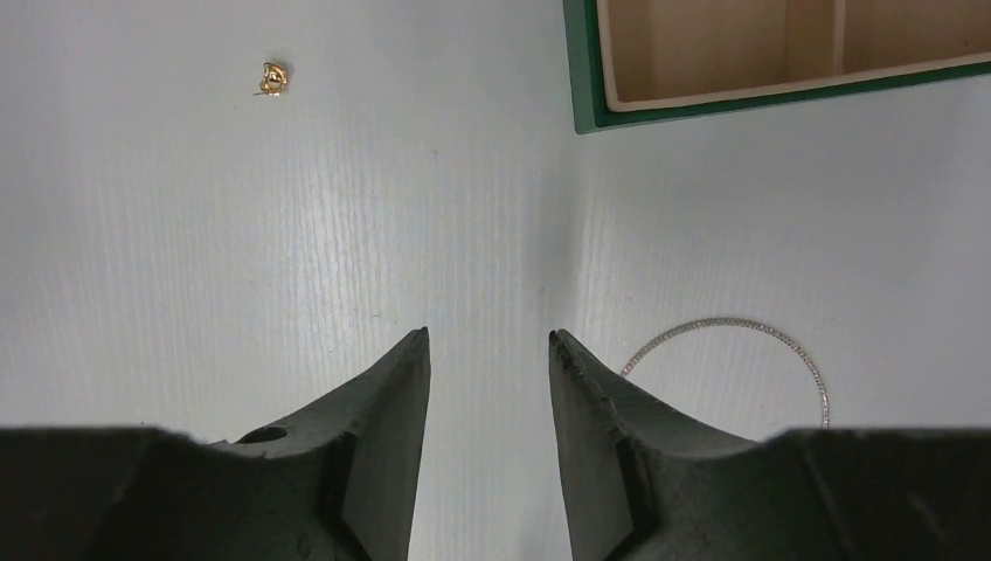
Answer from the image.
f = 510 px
**Question:** Looking at this frame, how far are the fingertips from the tan compartmented tray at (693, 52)? (Unit: centimeters) Reply in plain English.
**Answer:** That's about 14.2 cm.

**Question:** left or right of the jaws: the tiny gold stud earring
Reply in plain English.
**Answer:** Left for the tiny gold stud earring.

**Question:** Give me the range from the camera to the tiny gold stud earring. (Unit: centimeters) Reply in plain English.
**Answer:** 20.8 cm, roughly.

